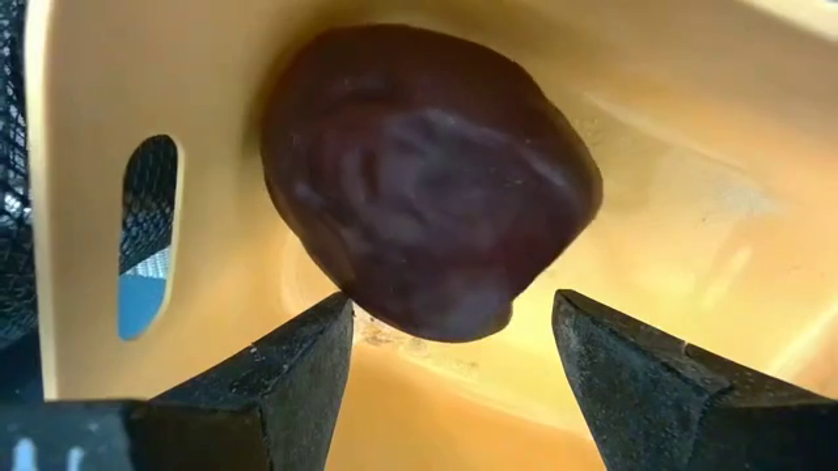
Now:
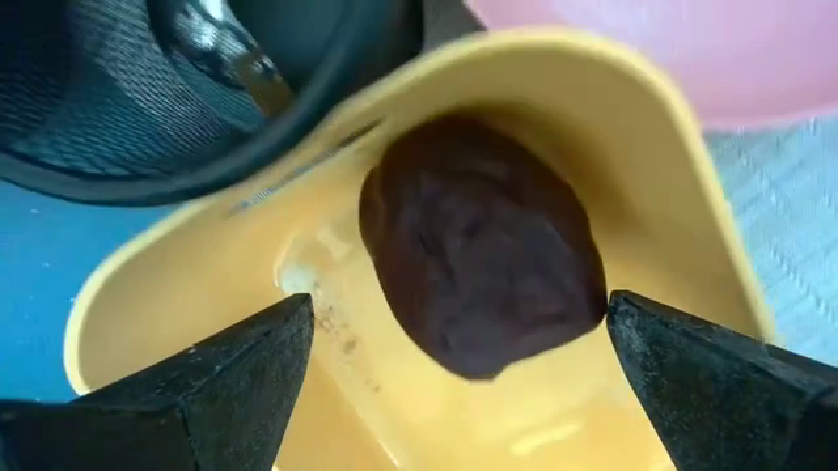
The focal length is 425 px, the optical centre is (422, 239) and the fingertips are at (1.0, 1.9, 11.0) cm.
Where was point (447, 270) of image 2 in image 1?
[365, 232]
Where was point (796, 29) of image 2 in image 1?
out of view
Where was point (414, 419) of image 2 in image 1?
[530, 366]
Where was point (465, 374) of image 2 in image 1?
[465, 339]
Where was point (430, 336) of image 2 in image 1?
[397, 316]
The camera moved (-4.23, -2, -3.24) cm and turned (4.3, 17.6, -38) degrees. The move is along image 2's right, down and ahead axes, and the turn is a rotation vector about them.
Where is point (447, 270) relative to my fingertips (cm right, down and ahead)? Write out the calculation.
Same point in image 1: (365, 232)
Lens distortion: small
Without the rotation = (365, 232) rotated by (-4.3, -17.6, 38) degrees = (240, 182)
Parallax in x = 240 − 447 = -207 px
Pixels from centre = 240 − 422 = -182 px
Depth = (focal length × move right − pixels from centre × move ahead) ÷ parallax = (425 × (-4.23) − (-182) × (-3.24)) ÷ (-207) = (-1797.75 − 589.68) ÷ (-207) = -2387.43 ÷ (-207) = 11.5 cm
Right of the camera = (x − centre x) × depth ÷ focal length = (447 − 422) × 11.5 ÷ 425 = 0.7 cm
Down from the camera = (y − centre y) × depth ÷ focal length = (270 − 239) × 11.5 ÷ 425 = 0.8 cm
From the fingertips = (right, down, depth) − fingertips = (0.7, 0.8, 11.5) − (1.0, 1.9, 11.0) = (-0.3, -1.1, 0.5) cm
Would the fingertips close on that exact spot? maybe
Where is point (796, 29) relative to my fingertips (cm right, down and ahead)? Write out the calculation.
Same point in image 1: out of view, so can't triangulate
Estimated depth ≈ 12.3 cm
Right of the camera ≈ 11.0 cm
Down from the camera ≈ -6.2 cm
From the fingertips = (right, down, depth) − fingertips = (11.0, -6.2, 12.3) − (1.0, 1.9, 11.0) = (10.0, -8.1, 1.3) cm
Would the fingertips close on that exact spot? no
